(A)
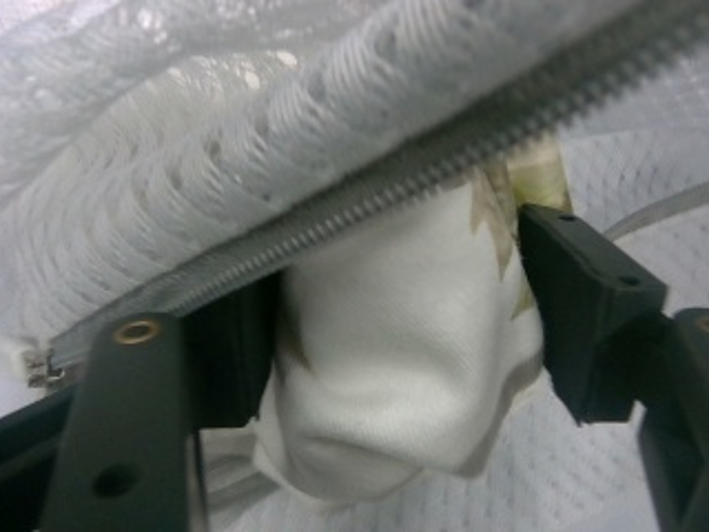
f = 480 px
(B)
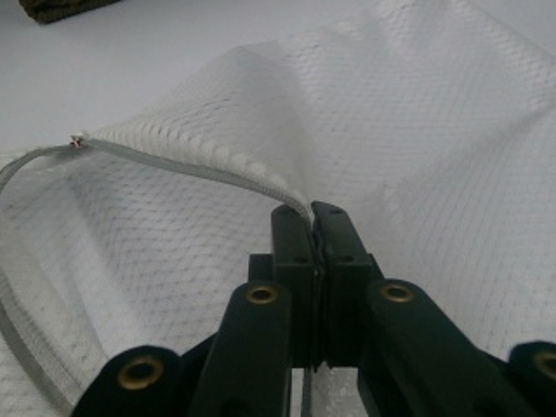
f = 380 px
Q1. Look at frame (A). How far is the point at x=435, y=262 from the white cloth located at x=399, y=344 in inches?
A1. approx 0.5 inches

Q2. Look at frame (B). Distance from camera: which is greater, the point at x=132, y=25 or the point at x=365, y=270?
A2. The point at x=132, y=25 is more distant.

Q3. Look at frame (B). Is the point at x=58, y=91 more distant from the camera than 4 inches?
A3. Yep

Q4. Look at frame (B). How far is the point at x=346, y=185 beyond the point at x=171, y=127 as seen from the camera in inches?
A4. About 1.5 inches further away.

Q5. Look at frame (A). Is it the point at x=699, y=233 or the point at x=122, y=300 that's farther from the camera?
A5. The point at x=699, y=233.

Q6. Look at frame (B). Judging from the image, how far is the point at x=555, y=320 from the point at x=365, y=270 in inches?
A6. About 6.1 inches.

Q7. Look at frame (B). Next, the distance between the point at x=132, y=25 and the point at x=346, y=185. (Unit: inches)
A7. About 7.9 inches, straight-line.

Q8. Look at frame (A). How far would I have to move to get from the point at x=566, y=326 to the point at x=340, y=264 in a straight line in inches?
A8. It comes to 1.6 inches.

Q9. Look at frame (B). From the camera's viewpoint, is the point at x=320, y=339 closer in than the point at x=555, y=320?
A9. Yep

